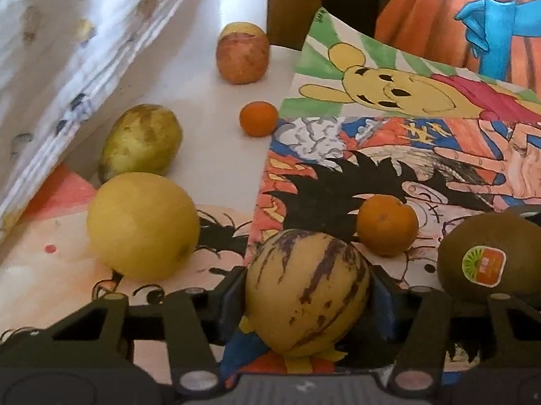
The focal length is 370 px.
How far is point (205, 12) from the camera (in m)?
0.419
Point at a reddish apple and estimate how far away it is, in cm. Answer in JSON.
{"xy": [242, 56], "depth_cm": 38.3}
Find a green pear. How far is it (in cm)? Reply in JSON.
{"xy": [141, 142], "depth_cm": 22.1}
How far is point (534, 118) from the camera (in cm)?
41.4
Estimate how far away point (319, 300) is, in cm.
12.2
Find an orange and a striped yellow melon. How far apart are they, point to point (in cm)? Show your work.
Orange: pixel (386, 224), depth ≈ 19.7 cm
Striped yellow melon: pixel (307, 295), depth ≈ 12.1 cm
Gap across the image ≈ 4.6 cm
Depth gap = 19.7 - 12.1 = 7.6 cm
Distance = √(gap across the image² + depth gap²) = √(4.6² + 7.6²) = 8.9 cm
